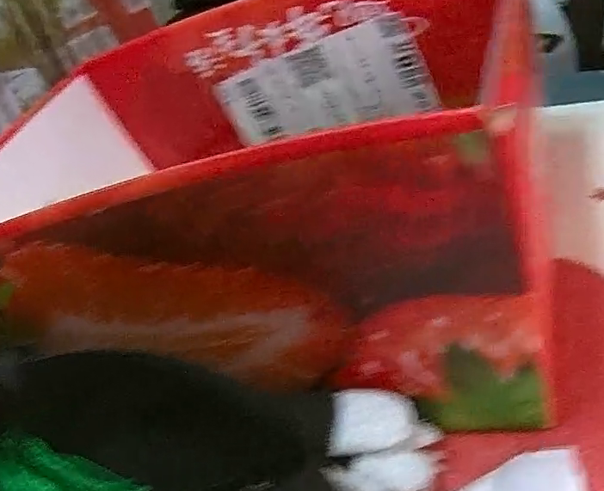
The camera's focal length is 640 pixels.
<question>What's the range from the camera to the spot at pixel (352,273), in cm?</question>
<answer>18.5</answer>
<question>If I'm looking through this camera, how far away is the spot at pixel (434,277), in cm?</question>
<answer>17.8</answer>
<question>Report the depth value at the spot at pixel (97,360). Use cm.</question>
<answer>20.1</answer>
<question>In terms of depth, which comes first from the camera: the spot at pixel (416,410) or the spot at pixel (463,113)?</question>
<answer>spot at pixel (463,113)</answer>
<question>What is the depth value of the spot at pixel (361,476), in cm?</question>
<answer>19.2</answer>
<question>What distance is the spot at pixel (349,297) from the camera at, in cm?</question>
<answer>19.2</answer>
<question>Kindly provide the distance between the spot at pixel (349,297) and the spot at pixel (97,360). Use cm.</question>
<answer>8.4</answer>
